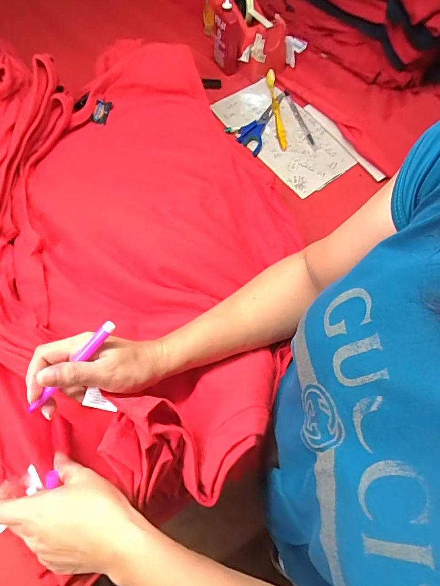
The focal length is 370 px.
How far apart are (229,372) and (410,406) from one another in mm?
212

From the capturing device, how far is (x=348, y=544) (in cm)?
21.7

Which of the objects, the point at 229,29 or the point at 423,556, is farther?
the point at 229,29

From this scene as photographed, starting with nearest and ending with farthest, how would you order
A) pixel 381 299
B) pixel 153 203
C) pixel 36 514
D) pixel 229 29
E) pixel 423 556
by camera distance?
pixel 423 556 → pixel 381 299 → pixel 36 514 → pixel 153 203 → pixel 229 29

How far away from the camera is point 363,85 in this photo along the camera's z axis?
0.718 m

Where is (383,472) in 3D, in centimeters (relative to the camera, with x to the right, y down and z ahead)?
(9.7, 10.7, 21.8)

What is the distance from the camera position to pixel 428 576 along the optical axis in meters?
0.179

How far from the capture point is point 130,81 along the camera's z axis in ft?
1.878

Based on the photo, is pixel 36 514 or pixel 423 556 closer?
pixel 423 556

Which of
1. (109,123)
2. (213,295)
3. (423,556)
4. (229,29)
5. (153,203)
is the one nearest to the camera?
(423,556)

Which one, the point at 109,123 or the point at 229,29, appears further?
the point at 229,29

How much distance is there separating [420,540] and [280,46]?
2.591 feet

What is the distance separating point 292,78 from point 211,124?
256 millimetres

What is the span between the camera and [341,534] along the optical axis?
22.3 centimetres

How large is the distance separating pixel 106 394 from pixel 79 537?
4.49 inches

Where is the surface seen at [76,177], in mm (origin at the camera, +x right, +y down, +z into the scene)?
(-208, -168, 532)

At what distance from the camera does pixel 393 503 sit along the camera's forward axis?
20.5cm

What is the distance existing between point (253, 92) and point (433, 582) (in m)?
0.754

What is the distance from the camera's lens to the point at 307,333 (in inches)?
11.31

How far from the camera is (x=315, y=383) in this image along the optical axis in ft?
0.901

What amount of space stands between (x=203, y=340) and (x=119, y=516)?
0.171m

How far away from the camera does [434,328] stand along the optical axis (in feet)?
0.676

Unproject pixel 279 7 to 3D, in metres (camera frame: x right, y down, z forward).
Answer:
(0.132, -0.633, 0.813)
